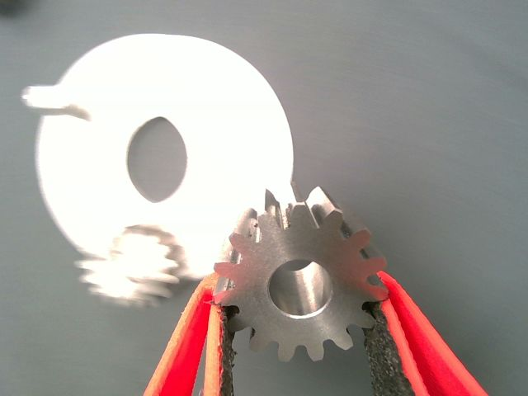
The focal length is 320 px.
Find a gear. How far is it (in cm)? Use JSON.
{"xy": [303, 276], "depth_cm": 8.7}
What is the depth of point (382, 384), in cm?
7.3
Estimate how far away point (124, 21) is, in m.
0.18
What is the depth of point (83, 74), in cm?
18.4
